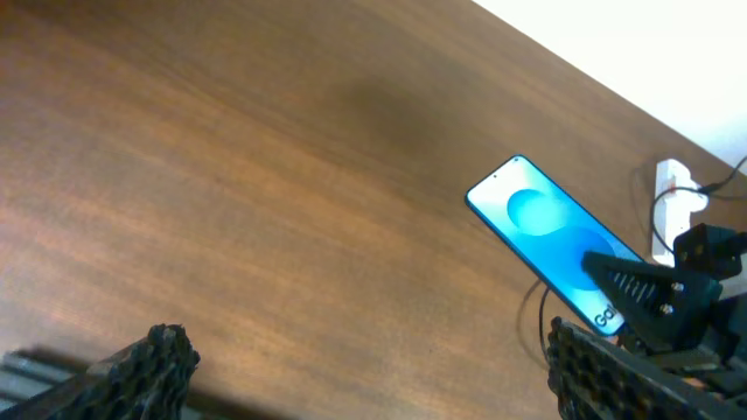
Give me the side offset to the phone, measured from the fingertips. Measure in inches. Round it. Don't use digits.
six inches to the right
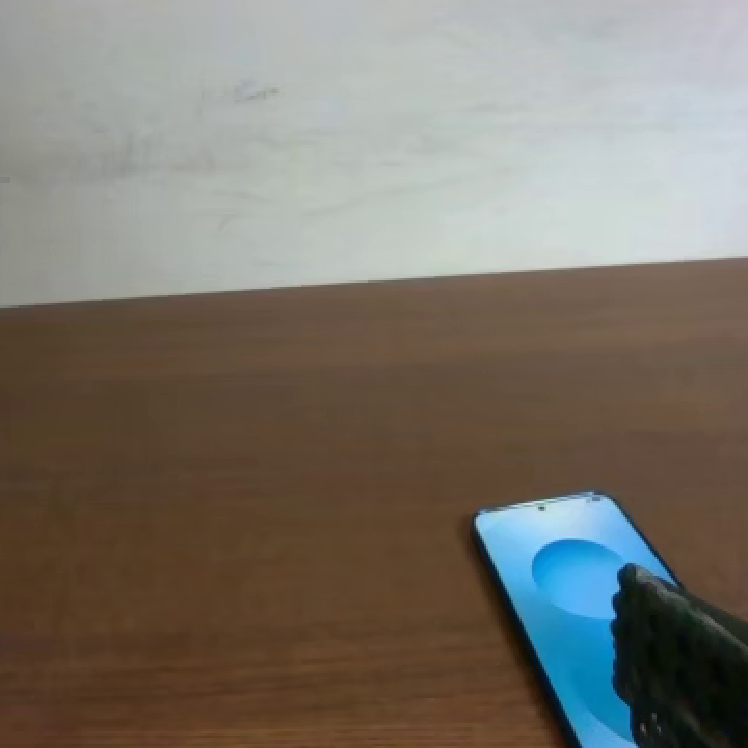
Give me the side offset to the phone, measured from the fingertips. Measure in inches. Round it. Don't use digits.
five inches to the right
